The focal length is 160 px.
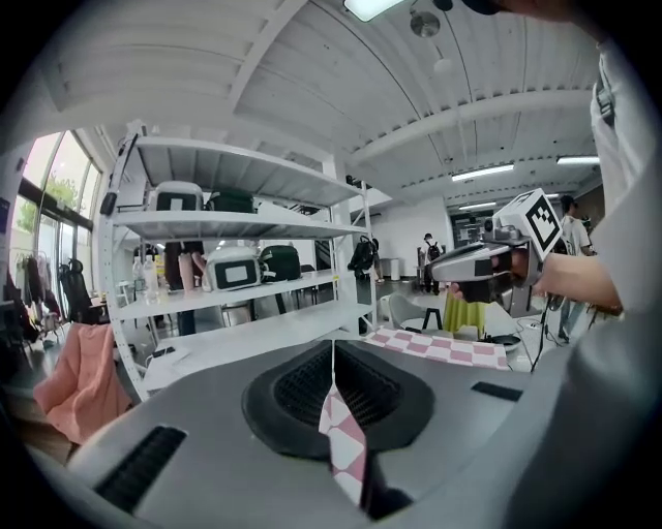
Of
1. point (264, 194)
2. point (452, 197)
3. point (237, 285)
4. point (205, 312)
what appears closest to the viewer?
point (237, 285)

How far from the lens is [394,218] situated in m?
4.846

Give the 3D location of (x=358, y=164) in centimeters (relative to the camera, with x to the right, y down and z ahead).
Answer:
(46.2, -165.4, 238.3)

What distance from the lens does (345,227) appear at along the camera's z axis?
54.25 inches

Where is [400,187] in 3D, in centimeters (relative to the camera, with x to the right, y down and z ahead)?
(185.4, -198.2, 372.5)

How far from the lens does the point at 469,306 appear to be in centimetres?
129.7

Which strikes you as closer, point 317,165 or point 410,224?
point 317,165

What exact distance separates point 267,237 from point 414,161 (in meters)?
3.000

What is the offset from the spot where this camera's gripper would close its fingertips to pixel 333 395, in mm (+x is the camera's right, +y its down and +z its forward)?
(-1, 340, 264)

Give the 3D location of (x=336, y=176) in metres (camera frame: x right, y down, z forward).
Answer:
(0.075, -1.182, 1.988)

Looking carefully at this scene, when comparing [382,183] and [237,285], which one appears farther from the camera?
[382,183]

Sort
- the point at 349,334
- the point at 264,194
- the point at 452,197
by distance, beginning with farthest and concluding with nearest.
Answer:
the point at 452,197 > the point at 349,334 > the point at 264,194

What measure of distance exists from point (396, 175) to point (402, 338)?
139.07 inches

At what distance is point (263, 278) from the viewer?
983mm

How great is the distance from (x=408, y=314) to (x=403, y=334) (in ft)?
2.370

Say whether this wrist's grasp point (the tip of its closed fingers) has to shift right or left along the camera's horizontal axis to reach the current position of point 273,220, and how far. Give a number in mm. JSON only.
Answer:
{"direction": "left", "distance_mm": 360}

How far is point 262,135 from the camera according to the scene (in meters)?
1.403

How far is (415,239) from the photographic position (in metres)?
4.508

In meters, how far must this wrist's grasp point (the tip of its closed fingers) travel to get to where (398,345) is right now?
0.646

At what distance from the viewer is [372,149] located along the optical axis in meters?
2.044

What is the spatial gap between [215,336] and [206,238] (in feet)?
2.576

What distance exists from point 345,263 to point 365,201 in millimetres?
808

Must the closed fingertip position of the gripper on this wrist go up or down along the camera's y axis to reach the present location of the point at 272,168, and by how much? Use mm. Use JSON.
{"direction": "up", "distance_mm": 736}

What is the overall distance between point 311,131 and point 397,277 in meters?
4.514

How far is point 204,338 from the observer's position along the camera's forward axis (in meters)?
0.900

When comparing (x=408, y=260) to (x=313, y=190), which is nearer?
(x=313, y=190)

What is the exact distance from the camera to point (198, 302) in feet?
1.946
